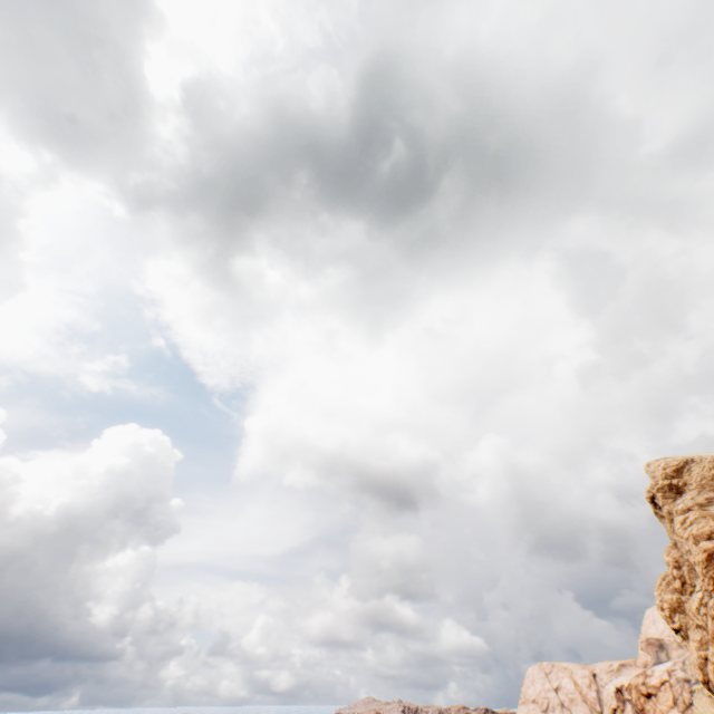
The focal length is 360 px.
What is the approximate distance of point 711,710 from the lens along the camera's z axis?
2309 inches

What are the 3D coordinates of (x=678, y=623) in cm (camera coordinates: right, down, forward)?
(2488, 2057, 2759)

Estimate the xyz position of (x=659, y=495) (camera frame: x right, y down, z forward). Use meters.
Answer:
(30.46, 13.97, 35.91)

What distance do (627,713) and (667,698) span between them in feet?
38.5

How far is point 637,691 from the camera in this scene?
254ft

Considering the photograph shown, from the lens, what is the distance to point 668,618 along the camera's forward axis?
93.4 feet

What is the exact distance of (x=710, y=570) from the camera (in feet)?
77.4

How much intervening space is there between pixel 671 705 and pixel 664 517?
74.0 metres

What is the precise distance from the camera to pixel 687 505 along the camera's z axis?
1297 inches

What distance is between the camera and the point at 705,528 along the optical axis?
2808 centimetres

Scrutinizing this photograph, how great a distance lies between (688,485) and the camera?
34344mm

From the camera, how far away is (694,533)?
28609 millimetres

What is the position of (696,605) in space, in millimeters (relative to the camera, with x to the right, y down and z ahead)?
(24726, 18067, 25984)

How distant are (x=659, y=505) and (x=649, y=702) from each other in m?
76.8

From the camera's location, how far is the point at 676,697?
72.0 m

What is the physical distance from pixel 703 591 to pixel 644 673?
8245 centimetres

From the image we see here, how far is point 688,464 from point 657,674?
77.5m
